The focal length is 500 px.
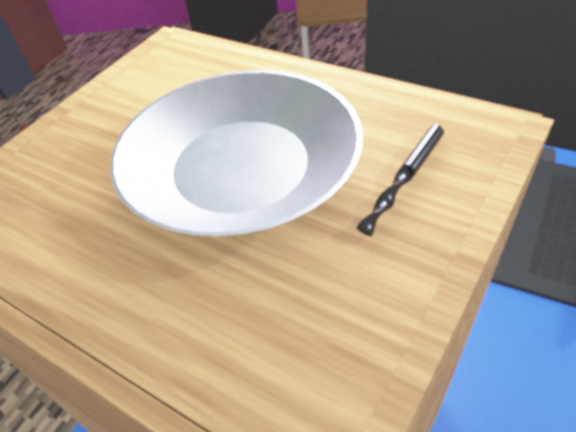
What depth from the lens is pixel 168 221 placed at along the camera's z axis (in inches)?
11.82

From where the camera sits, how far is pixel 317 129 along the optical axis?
0.366m

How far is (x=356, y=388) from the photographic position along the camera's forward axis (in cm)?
24.1

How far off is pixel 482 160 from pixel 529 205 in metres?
0.703

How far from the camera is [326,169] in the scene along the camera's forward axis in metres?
0.332

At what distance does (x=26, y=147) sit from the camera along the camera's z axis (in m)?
0.400

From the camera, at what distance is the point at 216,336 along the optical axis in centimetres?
26.7

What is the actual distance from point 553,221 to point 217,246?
81.7 cm

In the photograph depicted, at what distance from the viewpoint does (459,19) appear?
1.321 meters

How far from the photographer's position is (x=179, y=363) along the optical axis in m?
0.258

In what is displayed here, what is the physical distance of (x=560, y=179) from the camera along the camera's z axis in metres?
1.003

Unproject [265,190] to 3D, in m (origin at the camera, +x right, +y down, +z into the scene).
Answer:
(-0.015, -0.016, 0.336)

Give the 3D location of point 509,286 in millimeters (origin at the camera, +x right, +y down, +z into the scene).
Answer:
(374, 121, 855)

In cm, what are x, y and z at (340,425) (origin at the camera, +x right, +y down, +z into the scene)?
(2.5, 9.8, 22.9)

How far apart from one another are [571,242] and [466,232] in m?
0.716
